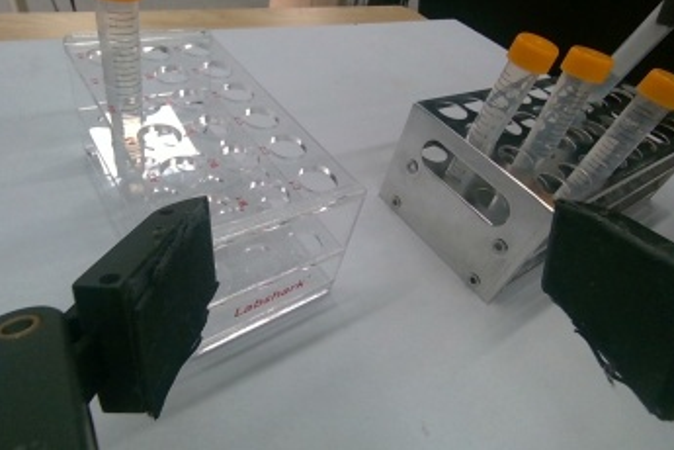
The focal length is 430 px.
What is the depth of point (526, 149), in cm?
23.2
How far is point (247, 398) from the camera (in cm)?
17.8
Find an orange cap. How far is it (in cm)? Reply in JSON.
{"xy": [665, 89], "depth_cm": 19.7}
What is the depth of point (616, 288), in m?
0.078
